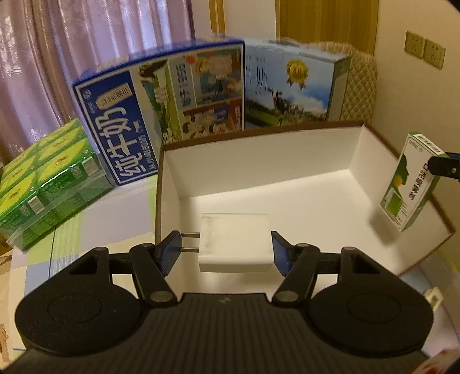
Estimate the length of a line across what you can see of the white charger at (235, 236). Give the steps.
Physical size ≈ 4.1 cm
Edge pixels: (235, 272), (236, 213)
Size in the image = √((236 - 235)² + (272 - 213)²) = 59 px
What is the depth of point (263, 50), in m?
0.366
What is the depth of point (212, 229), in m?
0.144
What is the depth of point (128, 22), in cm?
82.6
